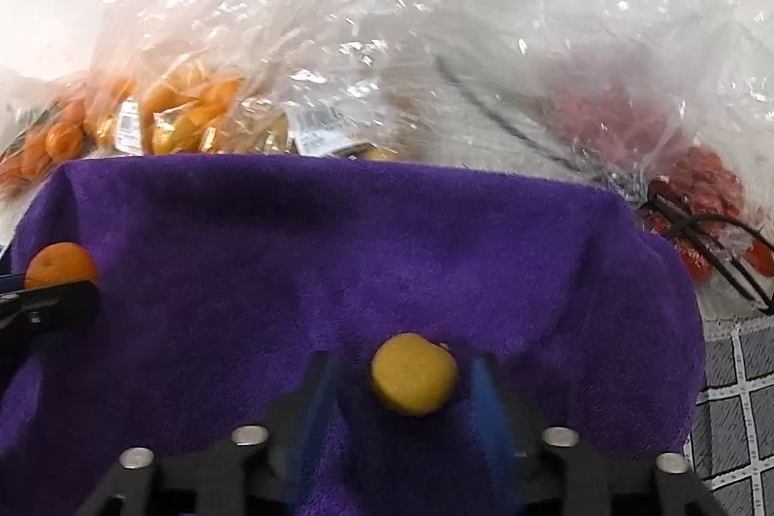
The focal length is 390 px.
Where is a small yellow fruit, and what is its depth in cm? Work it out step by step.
Position in the image: (413, 371)
Edge pixels: (374, 356), (450, 395)
Apparent size = √((450 - 374)² + (395 - 356)²) = 85 px
True size ≈ 2.7 cm
Depth = focal length × true size / apparent size = 390 × 2.7 / 85 = 12.4 cm
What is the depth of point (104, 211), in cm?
17.7
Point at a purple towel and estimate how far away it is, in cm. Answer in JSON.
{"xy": [238, 265], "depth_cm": 16.5}
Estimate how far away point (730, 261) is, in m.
0.151
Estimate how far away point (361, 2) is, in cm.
14.3
